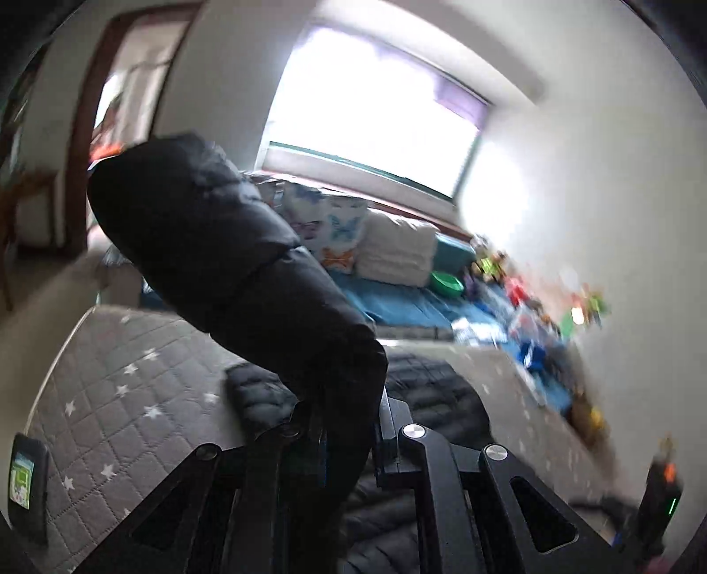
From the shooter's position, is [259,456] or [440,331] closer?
[259,456]

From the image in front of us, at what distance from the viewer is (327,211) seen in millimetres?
1503

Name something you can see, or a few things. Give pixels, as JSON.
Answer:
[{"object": "bright window", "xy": [375, 110]}]

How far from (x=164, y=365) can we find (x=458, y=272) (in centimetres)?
208.6

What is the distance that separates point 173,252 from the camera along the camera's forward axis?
0.297 feet

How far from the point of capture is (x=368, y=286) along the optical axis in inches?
64.37

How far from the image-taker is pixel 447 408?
1.412ft

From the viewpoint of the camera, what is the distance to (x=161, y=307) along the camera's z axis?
862 millimetres

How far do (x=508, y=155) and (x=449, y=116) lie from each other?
2.339 feet

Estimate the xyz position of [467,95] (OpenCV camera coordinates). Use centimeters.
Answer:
(119.2, -226.6, 208.4)

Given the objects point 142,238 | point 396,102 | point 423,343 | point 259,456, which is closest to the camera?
point 259,456

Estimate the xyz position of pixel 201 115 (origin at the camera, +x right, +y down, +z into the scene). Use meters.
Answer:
(-0.920, -1.149, 1.141)

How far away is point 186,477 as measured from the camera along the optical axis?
0.054m

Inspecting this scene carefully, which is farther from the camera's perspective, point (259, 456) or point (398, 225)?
point (398, 225)

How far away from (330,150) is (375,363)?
2.464 meters

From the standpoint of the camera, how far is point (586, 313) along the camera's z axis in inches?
51.16

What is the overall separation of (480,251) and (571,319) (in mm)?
1013

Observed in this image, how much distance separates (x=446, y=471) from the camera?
0.200ft
